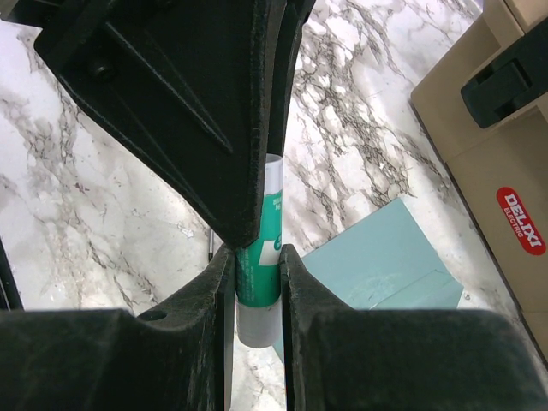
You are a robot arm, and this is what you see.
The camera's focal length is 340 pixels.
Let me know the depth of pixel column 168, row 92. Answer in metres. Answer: Approximately 0.096 m.
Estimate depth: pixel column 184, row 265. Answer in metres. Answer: Approximately 0.330 m.
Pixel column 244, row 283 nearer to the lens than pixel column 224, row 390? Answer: No.
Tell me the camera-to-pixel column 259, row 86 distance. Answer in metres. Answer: Approximately 0.095 m.
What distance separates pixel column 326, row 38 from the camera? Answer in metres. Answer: Approximately 0.455 m.
